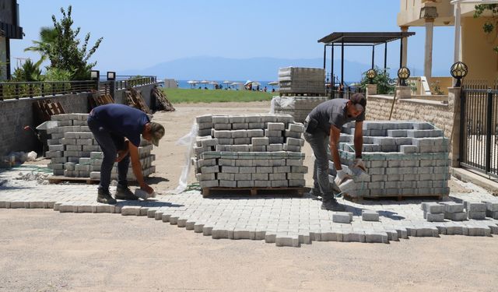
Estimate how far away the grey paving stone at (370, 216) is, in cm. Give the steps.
Endpoints: (361, 215), (379, 216)
True size ~ 25.3 cm
Size in pixels = sqrt((379 - 361)**2 + (216 - 215)**2) = 18 px
Focal length ~ 610 px
Distance from the camera = focal length * true size / size in pixels = 610 * 25.3 / 18 = 857.4 cm
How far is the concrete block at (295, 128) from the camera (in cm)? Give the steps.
Endpoints: (288, 126), (304, 128)
True size ~ 28.2 cm
Size in pixels = sqrt((304 - 288)**2 + (128 - 126)**2) = 16 px
Distance from the camera = focal length * true size / size in pixels = 610 * 28.2 / 16 = 1075.1 cm
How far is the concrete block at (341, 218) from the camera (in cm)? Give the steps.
Endpoints: (332, 217), (352, 218)
True size ~ 28.4 cm
Size in pixels = sqrt((352 - 332)**2 + (218 - 217)**2) = 20 px
Distance from the camera = focal length * true size / size in pixels = 610 * 28.4 / 20 = 866.2 cm
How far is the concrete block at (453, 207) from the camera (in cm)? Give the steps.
Endpoints: (440, 203), (462, 203)
True size ~ 31.9 cm
Size in pixels = 462 - 440 = 22 px
Distance from the camera = focal length * true size / size in pixels = 610 * 31.9 / 22 = 884.5 cm
